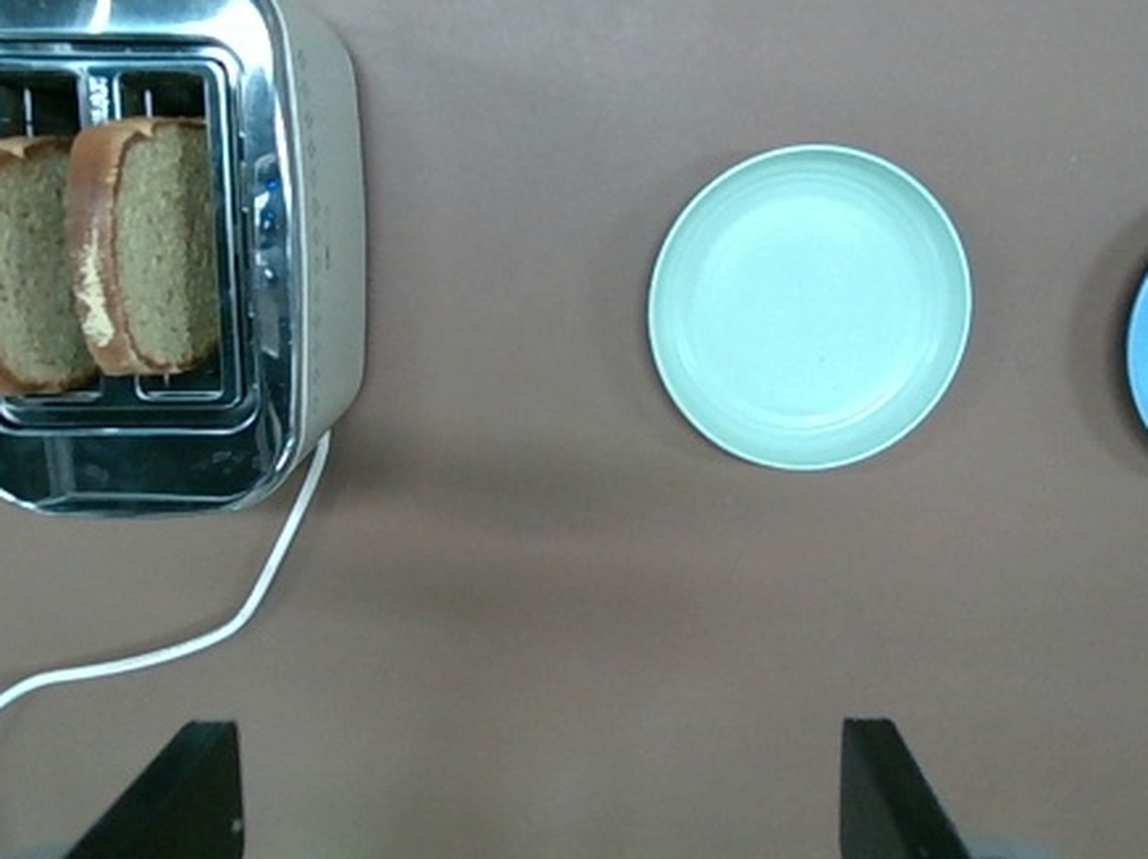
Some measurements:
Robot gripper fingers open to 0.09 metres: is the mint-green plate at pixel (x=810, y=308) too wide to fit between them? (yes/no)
Yes
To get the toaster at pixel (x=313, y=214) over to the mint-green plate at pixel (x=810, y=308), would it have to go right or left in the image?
Right
